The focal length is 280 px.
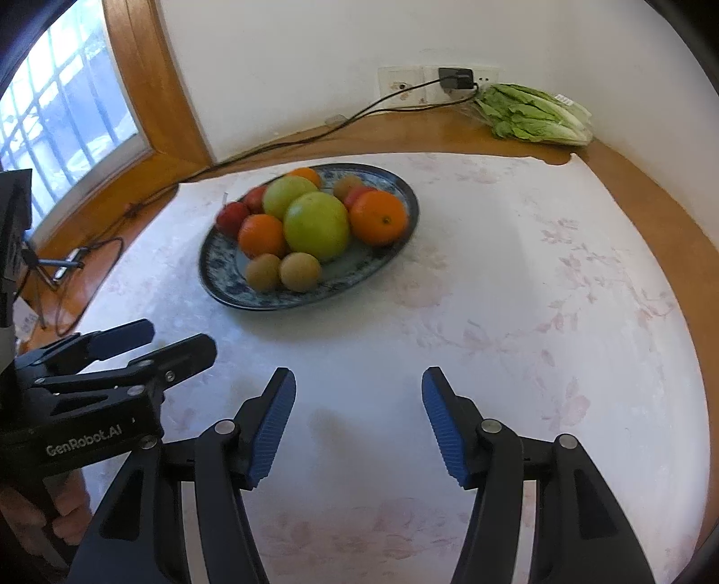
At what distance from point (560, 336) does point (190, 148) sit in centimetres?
56.7

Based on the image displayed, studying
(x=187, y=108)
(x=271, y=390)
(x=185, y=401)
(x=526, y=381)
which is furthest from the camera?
(x=187, y=108)

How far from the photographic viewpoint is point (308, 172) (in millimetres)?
218

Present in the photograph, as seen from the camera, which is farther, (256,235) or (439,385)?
(256,235)

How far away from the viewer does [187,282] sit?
8.19 inches

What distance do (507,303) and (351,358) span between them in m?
0.097

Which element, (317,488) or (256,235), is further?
(256,235)

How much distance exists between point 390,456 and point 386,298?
0.091 metres

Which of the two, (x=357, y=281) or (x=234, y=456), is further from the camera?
(x=357, y=281)

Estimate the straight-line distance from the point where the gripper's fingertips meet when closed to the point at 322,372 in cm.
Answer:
2.5

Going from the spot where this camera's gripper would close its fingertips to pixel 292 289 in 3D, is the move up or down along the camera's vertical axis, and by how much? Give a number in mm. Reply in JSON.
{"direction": "up", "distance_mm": 44}

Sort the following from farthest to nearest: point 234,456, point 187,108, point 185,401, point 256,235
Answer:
point 187,108 > point 256,235 > point 185,401 > point 234,456

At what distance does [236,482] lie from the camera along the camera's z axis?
60 mm

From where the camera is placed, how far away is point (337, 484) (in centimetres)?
10.7

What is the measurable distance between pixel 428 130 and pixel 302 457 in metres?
0.425

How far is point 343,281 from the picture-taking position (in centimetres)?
16.7

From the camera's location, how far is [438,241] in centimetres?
18.9

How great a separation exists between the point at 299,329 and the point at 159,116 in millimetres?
477

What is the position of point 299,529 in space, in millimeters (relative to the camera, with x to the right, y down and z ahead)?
(-28, 104, 93)

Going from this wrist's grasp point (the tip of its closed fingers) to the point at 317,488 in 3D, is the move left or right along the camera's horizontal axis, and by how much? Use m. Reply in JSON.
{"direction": "left", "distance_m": 0.021}

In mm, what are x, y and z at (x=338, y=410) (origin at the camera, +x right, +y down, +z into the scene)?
(-11, 53, 129)

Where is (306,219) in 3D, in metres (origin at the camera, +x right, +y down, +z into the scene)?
(-0.032, -0.049, 0.159)

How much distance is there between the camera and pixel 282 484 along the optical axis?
10.8cm

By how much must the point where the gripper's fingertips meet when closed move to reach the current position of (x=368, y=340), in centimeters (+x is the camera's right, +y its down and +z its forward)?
(0.3, -1.6, 2.2)

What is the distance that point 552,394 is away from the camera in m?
0.111

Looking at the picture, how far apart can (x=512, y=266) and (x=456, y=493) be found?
141 mm

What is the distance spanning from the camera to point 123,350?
0.145m
